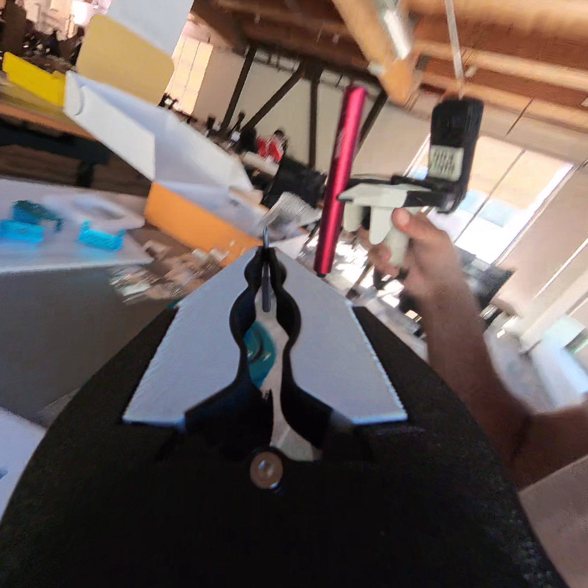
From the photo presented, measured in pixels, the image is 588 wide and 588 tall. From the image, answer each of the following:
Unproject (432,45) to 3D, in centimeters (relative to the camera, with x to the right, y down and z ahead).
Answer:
(191.0, -348.9, 413.9)

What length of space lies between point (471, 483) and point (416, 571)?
0.021m

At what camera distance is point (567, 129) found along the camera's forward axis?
481.2 centimetres

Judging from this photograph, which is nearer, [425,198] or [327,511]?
[327,511]

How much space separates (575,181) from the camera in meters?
4.950

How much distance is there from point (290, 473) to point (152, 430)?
0.098 feet

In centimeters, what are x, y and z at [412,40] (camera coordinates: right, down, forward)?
(153.2, -334.8, 387.1)

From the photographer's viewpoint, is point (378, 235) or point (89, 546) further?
point (378, 235)

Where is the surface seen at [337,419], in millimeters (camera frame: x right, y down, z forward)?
(9, 27, 67)

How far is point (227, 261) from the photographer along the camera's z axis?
0.588 meters

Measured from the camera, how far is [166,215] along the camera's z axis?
60.1cm

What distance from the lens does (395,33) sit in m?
3.571

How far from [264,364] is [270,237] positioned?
19.10 inches

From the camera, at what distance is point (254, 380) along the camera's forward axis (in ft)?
0.861

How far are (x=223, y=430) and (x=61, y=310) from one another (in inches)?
13.33

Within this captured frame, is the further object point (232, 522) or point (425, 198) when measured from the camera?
point (425, 198)

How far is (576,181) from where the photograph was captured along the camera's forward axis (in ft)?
16.242

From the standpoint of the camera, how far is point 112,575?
4.1 centimetres

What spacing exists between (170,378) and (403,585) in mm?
55

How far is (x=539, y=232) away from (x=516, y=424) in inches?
244.64

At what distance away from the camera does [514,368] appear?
3.878 m
